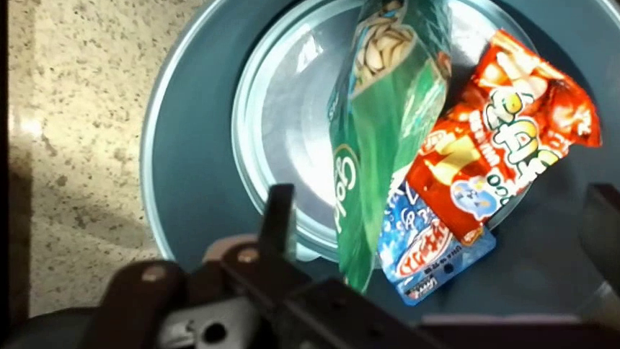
Please tell me the depth of the surface at (x=531, y=214) as seen from the camera. Use inches. Digits only.
14.8
So how far away from us is the surface at (x=161, y=50) in this picture in inches? Digits only.
15.6
Which has the lower depth value, the surface at (x=418, y=286) or the surface at (x=24, y=249)?
surface at (x=418, y=286)
Which is farther away in this picture, the surface at (x=53, y=343) or the surface at (x=33, y=11)?
surface at (x=53, y=343)
